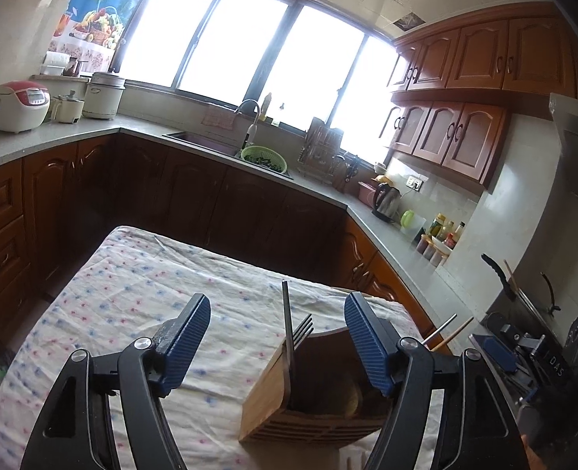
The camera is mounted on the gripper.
Find the distance between the metal fork at pixel (300,333) and the camera. Give it in centimetres. Use a full sentence.
Measured from the camera, the metal fork at pixel (300,333) is 21 cm away.
Pick the farther one: the surface at (374,248) or the green colander at pixel (263,153). Use a full sentence.
Of the pair the surface at (374,248) and the green colander at pixel (263,153), the one farther out is the green colander at pixel (263,153).
Checking: how far is the wooden utensil holder at pixel (309,402) from my camera right now? Give it in centimetres. Use a full sentence.
From the lens, the wooden utensil holder at pixel (309,402) is about 19 cm away.
How much distance separates the camera from the surface at (91,109)? Give it in centimetres. Use a full sentence.
From the viewpoint of this photo, the surface at (91,109) is 93 cm away.
What distance separates the surface at (88,203) from the camera? Give it in centimetres. Use a full sentence.
The surface at (88,203) lies at roughly 98 cm from the camera.
